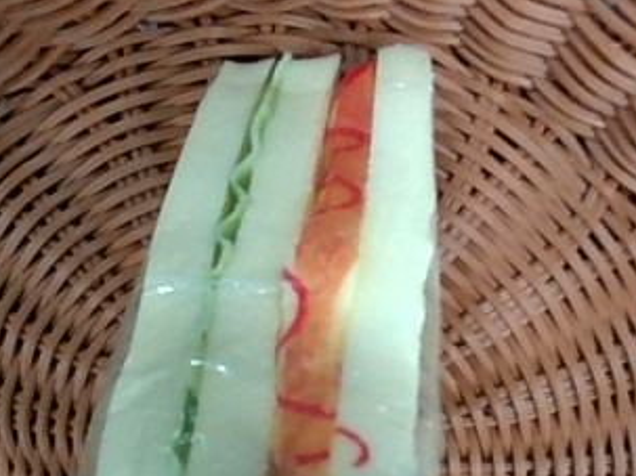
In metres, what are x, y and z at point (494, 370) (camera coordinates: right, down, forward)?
(0.043, 0.032, 0.198)

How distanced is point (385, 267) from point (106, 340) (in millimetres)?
94

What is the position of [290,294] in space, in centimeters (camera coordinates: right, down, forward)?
(-0.5, 0.9, 13.6)

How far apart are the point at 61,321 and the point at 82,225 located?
2.5cm

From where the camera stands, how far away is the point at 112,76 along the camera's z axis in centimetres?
19.5

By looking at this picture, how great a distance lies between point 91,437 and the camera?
125mm

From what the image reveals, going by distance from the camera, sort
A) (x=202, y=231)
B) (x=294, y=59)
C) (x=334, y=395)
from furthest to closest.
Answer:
(x=294, y=59) > (x=202, y=231) > (x=334, y=395)

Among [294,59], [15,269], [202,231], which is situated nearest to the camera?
[202,231]

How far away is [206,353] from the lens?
0.427 feet

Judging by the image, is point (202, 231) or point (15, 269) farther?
point (15, 269)

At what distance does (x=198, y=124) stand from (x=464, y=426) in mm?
97

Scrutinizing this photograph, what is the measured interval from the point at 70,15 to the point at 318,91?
2.30 inches

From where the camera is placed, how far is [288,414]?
123 mm

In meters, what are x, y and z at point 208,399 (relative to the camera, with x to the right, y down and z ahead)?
(-0.017, 0.025, 0.125)

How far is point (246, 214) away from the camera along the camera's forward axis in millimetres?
148

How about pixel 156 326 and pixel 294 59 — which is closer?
pixel 156 326

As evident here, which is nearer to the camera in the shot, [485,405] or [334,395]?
[334,395]

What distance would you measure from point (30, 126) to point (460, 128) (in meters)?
0.103

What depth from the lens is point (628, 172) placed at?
18.3 cm

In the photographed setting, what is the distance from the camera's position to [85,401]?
0.681 feet

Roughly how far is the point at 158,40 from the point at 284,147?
52 millimetres

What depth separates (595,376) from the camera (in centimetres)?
19.5

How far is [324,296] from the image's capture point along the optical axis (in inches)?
5.33
